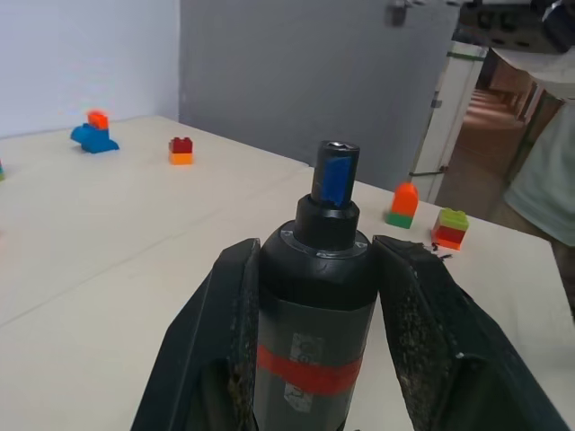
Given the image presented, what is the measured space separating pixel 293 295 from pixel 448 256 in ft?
1.266

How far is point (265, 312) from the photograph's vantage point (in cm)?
9.3

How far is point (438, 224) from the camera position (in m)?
0.448

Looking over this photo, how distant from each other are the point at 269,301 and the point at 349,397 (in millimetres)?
43

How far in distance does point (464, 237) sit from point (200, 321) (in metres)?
0.478

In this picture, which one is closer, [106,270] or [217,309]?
[217,309]

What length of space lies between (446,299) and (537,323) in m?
0.344

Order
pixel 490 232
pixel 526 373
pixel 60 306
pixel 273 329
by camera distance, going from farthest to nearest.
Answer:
pixel 490 232, pixel 60 306, pixel 273 329, pixel 526 373

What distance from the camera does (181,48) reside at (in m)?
0.879

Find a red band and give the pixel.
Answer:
(311, 375)

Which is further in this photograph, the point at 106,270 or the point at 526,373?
the point at 106,270

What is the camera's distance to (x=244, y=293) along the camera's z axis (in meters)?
0.072

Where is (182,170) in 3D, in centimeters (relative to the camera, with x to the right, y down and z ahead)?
(-16.8, -7.7, 57.1)

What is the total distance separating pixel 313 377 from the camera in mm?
95

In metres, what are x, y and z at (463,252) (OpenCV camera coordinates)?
(0.214, 0.042, 0.433)

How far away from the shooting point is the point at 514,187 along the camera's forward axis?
0.920 metres

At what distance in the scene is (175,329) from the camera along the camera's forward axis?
66 millimetres

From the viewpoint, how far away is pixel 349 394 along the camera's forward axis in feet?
0.344
